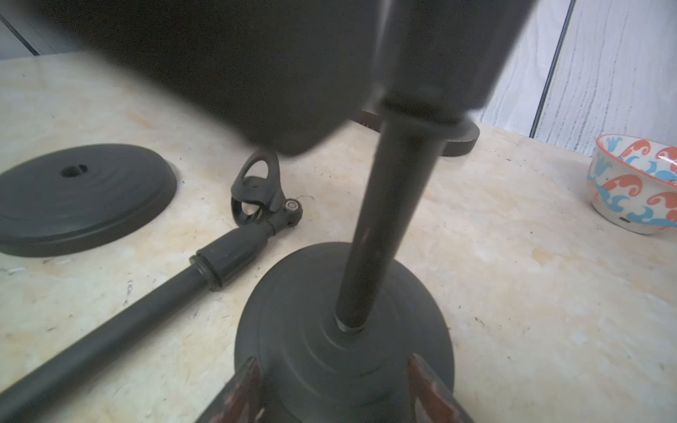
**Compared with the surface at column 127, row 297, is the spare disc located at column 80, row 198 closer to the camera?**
No.

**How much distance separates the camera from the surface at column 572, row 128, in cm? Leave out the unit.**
36.8

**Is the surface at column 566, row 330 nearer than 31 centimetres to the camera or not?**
Yes.

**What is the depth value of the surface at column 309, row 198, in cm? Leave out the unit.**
20.8

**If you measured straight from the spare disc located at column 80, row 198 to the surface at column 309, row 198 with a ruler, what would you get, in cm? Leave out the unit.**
15.7

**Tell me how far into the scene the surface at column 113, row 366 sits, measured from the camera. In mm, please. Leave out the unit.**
111

